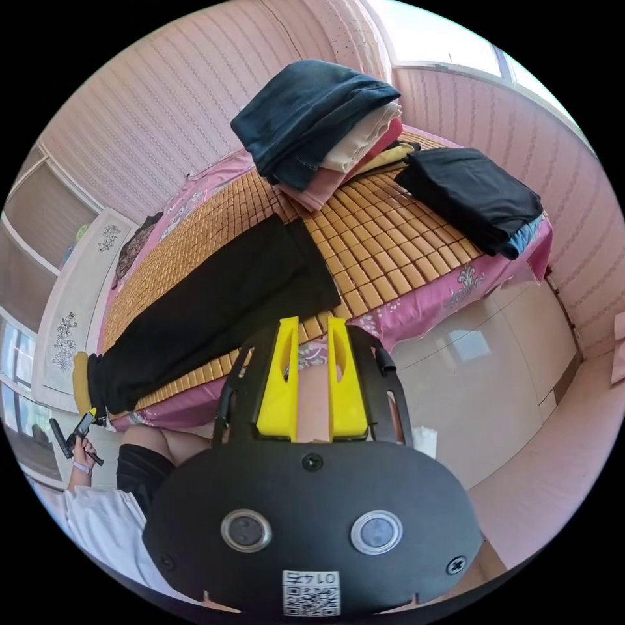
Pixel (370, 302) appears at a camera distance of 298 millimetres.
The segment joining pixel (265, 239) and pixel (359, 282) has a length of 263 millimetres.
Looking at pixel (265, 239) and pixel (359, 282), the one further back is pixel (265, 239).
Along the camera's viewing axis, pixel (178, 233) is 764 millimetres out.
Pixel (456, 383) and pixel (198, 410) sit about 1039 millimetres from each other.
